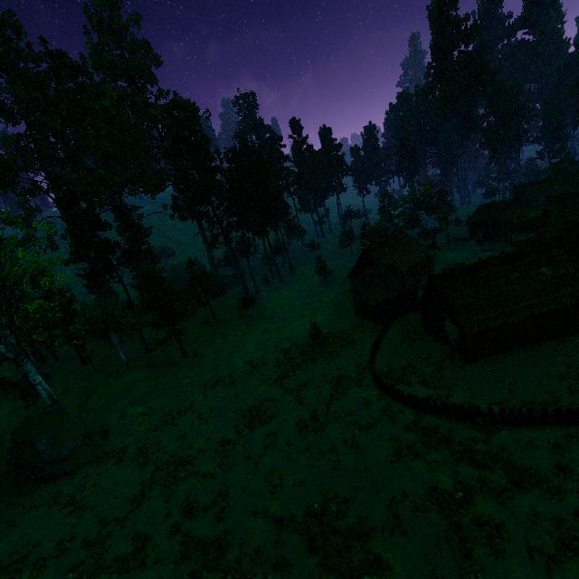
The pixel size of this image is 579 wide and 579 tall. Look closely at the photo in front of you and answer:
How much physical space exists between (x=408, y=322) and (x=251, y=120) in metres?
66.7

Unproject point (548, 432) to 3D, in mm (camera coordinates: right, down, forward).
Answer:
(14122, 7813, 15773)

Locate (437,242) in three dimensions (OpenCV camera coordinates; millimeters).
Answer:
(33882, -10879, 66312)

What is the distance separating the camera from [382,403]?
22.7 meters

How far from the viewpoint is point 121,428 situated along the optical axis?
3103cm

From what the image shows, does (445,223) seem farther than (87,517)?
Yes

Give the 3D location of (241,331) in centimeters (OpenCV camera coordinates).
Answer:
(-787, 684, 4709)

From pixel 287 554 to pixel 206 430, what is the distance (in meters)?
14.3

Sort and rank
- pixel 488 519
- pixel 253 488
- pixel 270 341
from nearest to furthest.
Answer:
pixel 488 519, pixel 253 488, pixel 270 341

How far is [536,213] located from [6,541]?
8190 centimetres

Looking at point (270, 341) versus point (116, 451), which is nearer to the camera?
point (116, 451)

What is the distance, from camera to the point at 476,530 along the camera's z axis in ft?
41.7

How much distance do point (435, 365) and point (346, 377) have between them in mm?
8627

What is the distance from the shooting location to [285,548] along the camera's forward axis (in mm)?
15477

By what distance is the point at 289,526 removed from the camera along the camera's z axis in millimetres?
16453

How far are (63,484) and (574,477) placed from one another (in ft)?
118

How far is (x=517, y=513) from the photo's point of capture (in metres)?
12.7

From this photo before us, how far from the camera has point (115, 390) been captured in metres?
36.2

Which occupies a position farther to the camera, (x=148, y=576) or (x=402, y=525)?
(x=148, y=576)

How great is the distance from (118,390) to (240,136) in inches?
2722

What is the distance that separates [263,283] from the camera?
64.2 metres

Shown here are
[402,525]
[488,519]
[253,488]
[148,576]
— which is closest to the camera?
[488,519]

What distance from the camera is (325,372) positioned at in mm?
30531
